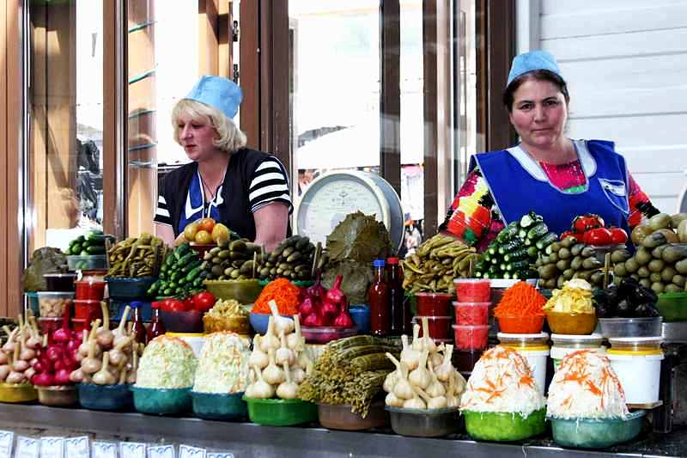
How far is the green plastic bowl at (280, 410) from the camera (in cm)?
243.9
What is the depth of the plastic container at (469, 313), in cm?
251.8
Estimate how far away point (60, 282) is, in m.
3.281
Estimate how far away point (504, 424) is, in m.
2.184
